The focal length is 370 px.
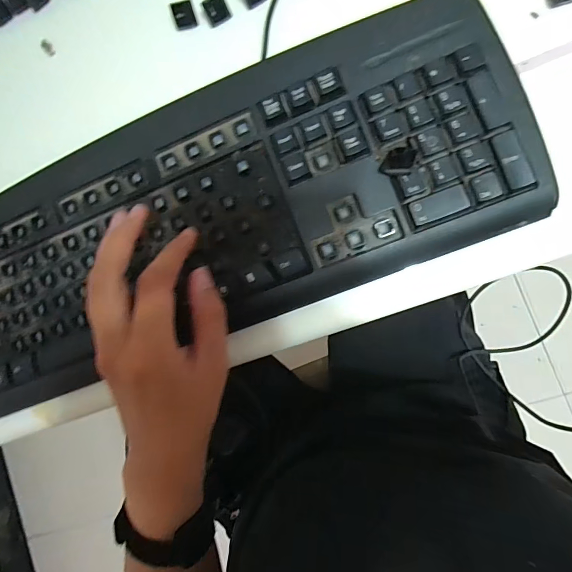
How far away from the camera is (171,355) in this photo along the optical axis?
7.77 inches

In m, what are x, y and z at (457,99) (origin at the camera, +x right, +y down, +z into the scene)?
(0.103, -0.113, 0.221)

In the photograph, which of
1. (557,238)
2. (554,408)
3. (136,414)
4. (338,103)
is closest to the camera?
(136,414)

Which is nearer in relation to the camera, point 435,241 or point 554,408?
point 435,241

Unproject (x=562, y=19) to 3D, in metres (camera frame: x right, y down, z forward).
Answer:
(0.175, -0.169, 0.232)

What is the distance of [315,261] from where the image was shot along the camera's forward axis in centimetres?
25.0

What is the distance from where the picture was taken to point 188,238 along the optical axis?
21.4cm

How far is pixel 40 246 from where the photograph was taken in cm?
27.4

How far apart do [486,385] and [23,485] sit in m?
1.22

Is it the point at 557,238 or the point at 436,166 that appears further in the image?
the point at 557,238

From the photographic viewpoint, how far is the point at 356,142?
0.752ft

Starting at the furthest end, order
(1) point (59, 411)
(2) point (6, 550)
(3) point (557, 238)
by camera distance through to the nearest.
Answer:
(2) point (6, 550), (1) point (59, 411), (3) point (557, 238)

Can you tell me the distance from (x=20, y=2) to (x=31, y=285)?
23.4 cm

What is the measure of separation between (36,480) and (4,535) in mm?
139

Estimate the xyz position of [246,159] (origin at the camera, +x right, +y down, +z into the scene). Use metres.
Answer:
(-0.028, -0.089, 0.251)

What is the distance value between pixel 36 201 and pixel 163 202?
102 mm

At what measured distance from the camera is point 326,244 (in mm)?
250

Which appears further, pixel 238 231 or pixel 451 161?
pixel 238 231

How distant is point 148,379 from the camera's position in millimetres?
194

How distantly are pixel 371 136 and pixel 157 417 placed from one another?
0.21 meters

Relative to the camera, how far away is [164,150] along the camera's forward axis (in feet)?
0.84

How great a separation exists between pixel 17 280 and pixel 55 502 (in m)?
1.17

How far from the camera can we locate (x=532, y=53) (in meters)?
0.24
